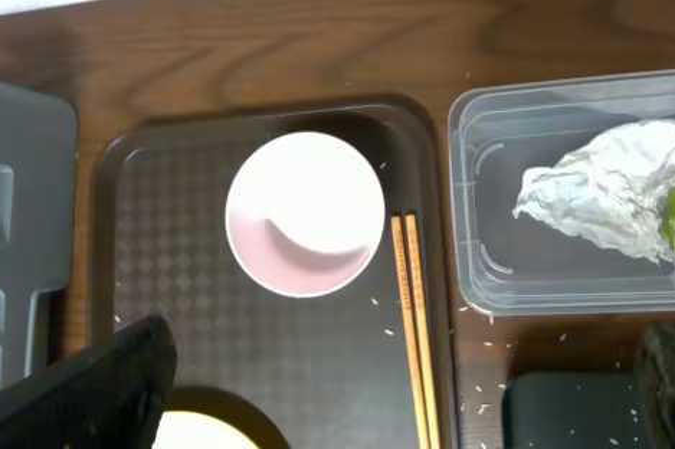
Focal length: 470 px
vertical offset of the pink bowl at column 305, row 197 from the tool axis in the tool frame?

9.6 centimetres down

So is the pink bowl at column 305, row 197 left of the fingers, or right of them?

left

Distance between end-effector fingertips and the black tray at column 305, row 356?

30.6 centimetres

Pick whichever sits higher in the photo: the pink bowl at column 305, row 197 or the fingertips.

the pink bowl at column 305, row 197

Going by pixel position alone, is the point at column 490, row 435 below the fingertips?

yes

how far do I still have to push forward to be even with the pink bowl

27.4 centimetres

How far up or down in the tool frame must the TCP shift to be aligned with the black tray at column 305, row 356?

20.7 centimetres down

